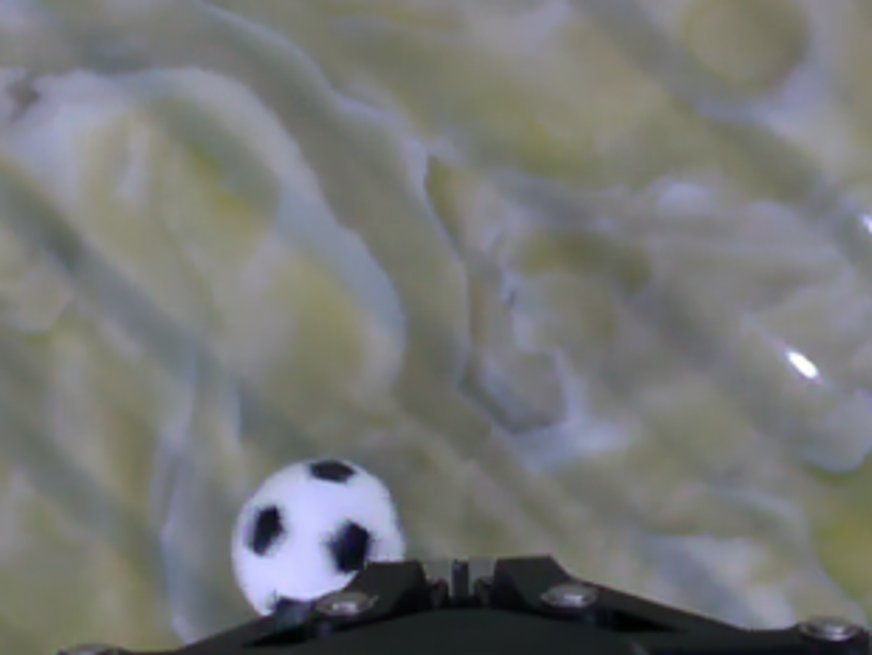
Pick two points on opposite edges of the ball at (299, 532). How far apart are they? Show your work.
Physical size ≈ 3.7 cm
Opposite edges: (234, 556), (391, 499)
Apparent size = √((391 - 234)² + (556 - 499)²) = 167 px
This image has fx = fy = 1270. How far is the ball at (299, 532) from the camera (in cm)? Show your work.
Depth = focal length · physical size / apparent size = 1270 · 3.7 / 167 = 28.1 cm
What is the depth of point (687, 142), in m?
0.27
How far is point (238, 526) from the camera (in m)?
0.29
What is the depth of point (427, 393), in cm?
28.3
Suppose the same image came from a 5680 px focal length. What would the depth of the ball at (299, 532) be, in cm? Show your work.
Depth = focal length · physical size / apparent size = 5680 · 3.7 / 167 = 125.8 cm
